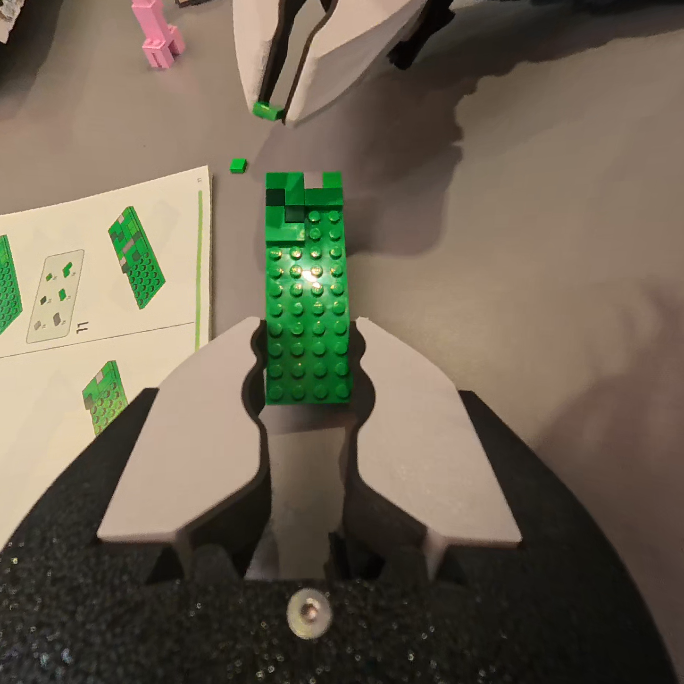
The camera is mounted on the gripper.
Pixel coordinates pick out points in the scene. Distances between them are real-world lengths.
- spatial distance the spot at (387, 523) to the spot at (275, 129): 23 cm
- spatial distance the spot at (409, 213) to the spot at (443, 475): 14 cm
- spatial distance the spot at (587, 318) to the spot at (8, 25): 40 cm
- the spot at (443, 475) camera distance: 7 cm
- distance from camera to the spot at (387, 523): 7 cm
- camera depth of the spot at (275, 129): 22 cm
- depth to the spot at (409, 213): 19 cm
